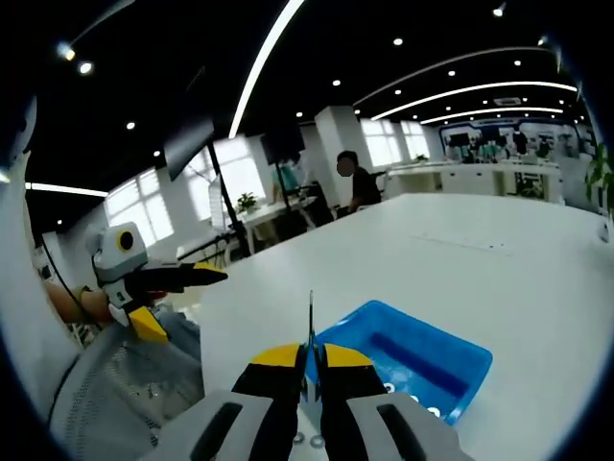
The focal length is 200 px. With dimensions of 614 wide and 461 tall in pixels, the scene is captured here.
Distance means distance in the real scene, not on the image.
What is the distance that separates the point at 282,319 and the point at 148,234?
444.1cm

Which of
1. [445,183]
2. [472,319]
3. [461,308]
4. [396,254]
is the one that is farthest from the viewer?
[445,183]

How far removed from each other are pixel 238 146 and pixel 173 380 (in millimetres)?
4536

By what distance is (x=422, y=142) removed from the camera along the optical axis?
211.26 inches

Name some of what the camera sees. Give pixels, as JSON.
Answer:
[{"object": "tweezers", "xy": [309, 331]}]

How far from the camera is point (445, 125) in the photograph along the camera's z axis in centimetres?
452.5

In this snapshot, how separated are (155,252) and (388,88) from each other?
19.377ft

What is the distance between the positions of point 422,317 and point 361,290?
5.27 inches

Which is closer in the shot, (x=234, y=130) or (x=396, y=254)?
(x=396, y=254)

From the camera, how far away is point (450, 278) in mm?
297

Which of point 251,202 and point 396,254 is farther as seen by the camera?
point 251,202

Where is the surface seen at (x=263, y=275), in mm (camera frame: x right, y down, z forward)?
(-131, 81, 557)

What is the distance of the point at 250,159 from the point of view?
157.31 inches

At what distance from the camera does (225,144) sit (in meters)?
3.700

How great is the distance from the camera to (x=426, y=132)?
5364 mm

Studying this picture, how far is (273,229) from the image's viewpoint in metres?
2.949

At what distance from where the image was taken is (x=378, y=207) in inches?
36.54

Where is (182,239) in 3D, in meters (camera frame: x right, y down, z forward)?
(-2.638, -0.141, 3.622)
